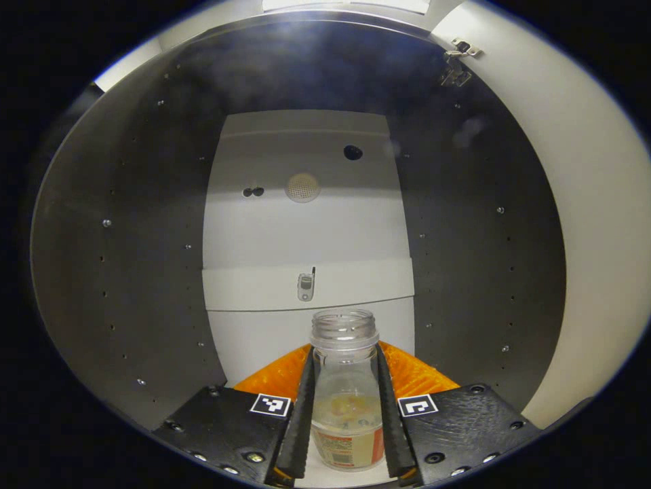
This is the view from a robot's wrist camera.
If you measured from the camera, would point [523, 341] or point [285, 166] be closer? Use a full sentence.
In this photo, of point [523, 341] and point [285, 166], the one closer to the camera is point [523, 341].
How far does point [359, 247] lie from the point of view of this shot? (in meters) Use a full sentence.
The photo places point [359, 247] at a depth of 0.308 m.
Depth of point [305, 228] from the viewer? (in meters) Use a full sentence.
Seen from the camera, point [305, 228] lies at a depth of 0.304 m.
How far does point [239, 284] lie from the point of view of this shot? (in meters) Use a full sentence.
The estimated depth of point [239, 284] from the camera is 0.282 m.
